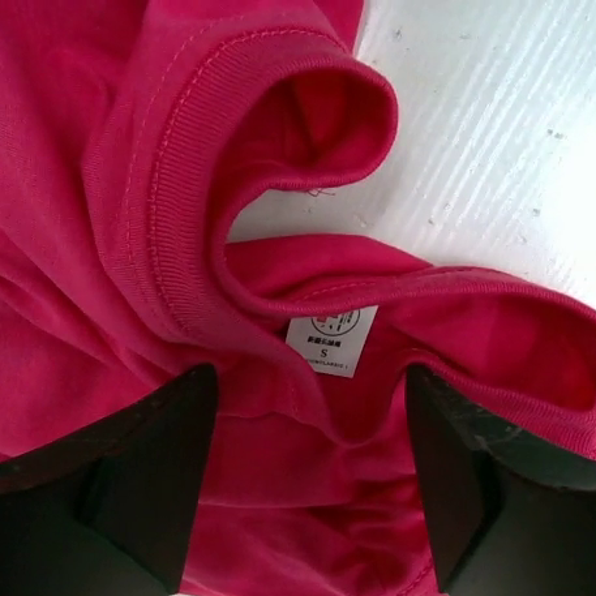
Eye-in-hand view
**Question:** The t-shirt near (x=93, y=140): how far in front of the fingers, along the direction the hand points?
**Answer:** 0.032 meters

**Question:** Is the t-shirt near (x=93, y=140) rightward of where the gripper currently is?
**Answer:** no

